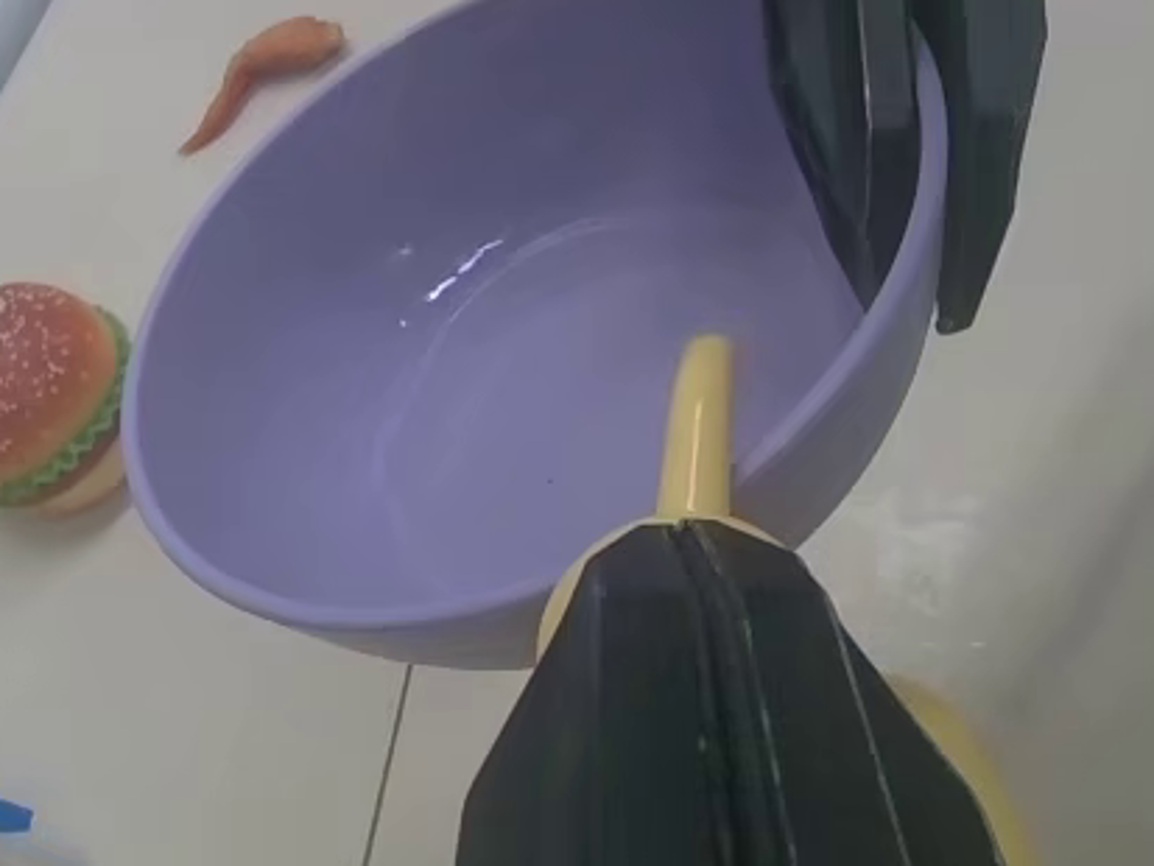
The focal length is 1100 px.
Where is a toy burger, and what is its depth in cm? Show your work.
Position in the image: (15, 400)
Opposite edges: (10, 507), (18, 284)
Apparent span = √((18 − 10)² + (507 − 284)²) = 223 px
True span ≈ 7.8 cm
Depth = focal length × true span / apparent span = 1100 × 7.8 / 223 = 38.5 cm
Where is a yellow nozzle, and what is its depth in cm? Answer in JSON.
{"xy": [694, 414], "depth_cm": 11.5}
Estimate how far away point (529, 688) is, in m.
0.073
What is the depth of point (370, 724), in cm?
31.3
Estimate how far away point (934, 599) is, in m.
0.282
